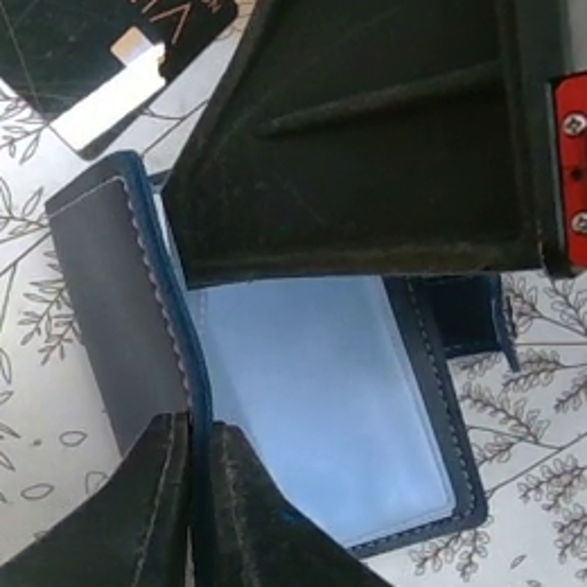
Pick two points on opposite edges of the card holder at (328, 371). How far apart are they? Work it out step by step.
Real span ≈ 10.4 cm
Edges: (66, 277), (468, 450)
Span in the image = √((468 − 66)² + (450 − 277)²) = 438 px
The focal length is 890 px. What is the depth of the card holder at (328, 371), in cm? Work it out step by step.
Depth = focal length × real span / span in the image = 890 × 10.4 / 438 = 21.1 cm
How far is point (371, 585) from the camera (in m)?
0.081
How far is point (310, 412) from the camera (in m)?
0.209
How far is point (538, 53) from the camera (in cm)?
9.1
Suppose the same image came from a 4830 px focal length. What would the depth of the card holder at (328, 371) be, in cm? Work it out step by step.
Depth = focal length × real span / span in the image = 4830 × 10.4 / 438 = 114.7 cm
